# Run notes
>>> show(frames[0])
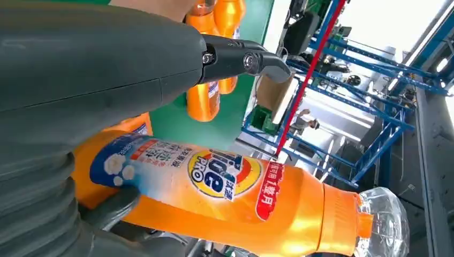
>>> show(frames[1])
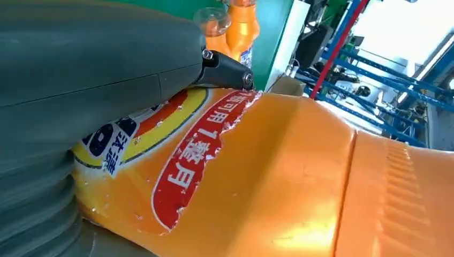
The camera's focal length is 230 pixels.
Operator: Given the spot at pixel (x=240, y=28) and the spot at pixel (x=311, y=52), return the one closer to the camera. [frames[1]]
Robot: spot at pixel (x=240, y=28)
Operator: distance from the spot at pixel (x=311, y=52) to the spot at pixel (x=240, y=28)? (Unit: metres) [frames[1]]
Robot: 0.819
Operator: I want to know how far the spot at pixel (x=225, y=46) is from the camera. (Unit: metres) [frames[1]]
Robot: 0.393
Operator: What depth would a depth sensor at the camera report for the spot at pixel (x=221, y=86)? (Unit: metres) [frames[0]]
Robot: 0.558
